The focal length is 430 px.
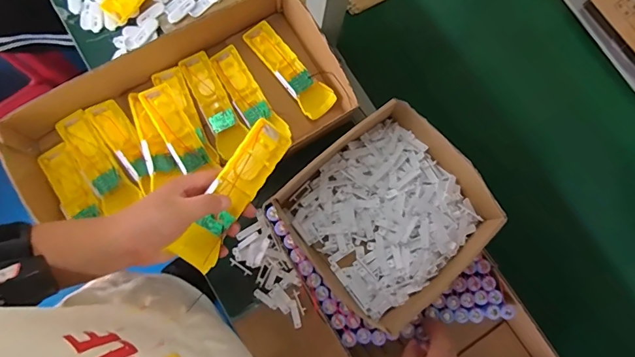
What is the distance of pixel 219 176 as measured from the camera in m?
0.427

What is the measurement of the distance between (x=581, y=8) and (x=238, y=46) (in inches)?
22.91

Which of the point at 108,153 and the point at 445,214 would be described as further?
the point at 108,153

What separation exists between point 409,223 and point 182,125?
325 millimetres

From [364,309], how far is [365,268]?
0.048 meters

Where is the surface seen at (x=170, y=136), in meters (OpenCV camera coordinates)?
(-0.193, -0.055, 0.563)

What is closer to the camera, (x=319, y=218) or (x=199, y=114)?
(x=319, y=218)

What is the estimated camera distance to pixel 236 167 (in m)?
0.433

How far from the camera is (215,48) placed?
641 mm

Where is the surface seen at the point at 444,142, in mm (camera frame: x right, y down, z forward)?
(151, -42, 507)

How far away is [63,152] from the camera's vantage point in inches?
22.97

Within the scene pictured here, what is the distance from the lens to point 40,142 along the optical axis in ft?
1.977

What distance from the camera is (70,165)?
580mm

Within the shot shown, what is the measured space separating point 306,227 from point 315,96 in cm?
20.5

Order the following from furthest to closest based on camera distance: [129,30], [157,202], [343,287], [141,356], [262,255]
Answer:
[129,30] → [262,255] → [343,287] → [157,202] → [141,356]

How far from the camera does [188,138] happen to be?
57.4 cm

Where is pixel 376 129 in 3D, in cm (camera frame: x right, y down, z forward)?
(7.6, -6.3, 54.8)

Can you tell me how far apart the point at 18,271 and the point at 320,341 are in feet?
1.216

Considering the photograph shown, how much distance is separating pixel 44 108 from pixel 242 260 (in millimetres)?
326

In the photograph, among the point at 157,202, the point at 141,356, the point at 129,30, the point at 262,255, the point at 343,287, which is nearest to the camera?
the point at 141,356

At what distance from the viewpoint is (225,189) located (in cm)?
42.7

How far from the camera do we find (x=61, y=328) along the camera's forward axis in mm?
251

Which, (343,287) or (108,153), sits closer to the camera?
(343,287)
